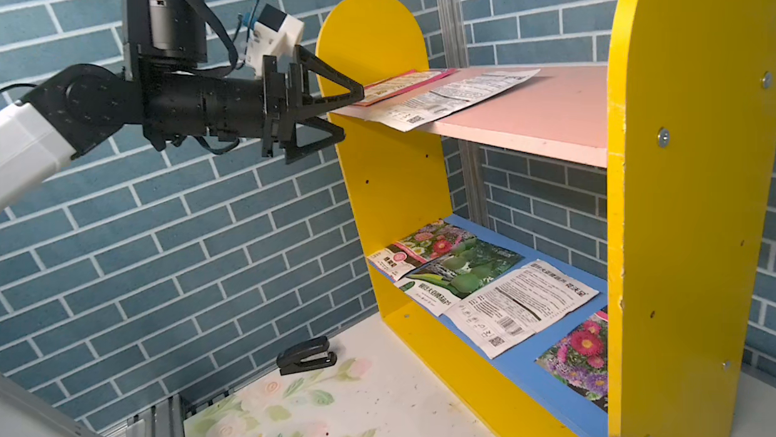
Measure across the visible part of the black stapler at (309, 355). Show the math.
Physical size ≈ 9.7 cm
Opposite edges: (277, 365), (329, 350)
Size in the image = √((329 - 277)² + (365 - 350)²) = 54 px
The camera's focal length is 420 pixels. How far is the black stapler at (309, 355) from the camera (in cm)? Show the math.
Distance from the camera = focal length · physical size / size in the image = 420 · 9.7 / 54 = 75.4 cm
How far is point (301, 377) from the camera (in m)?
0.752
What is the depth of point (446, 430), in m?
0.597
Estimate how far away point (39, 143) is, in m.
0.346
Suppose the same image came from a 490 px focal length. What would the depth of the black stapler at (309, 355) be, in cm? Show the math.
Distance from the camera = focal length · physical size / size in the image = 490 · 9.7 / 54 = 88.0 cm
